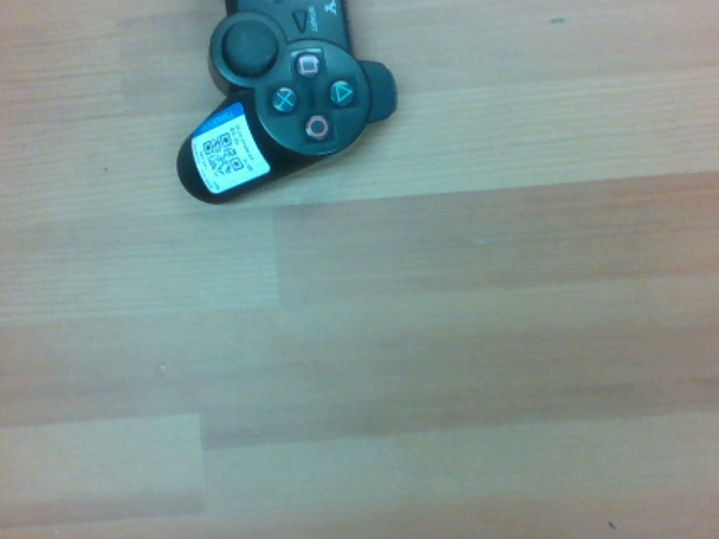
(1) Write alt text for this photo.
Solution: Part of a black gamepad with a stickered grip on a wood-plank surface.
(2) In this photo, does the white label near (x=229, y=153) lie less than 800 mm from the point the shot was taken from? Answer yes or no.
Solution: Yes.
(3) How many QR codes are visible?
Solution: Just one
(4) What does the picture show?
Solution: A black game controller with a white QR code sticker lies partly in view at the top of a light wooden surface.
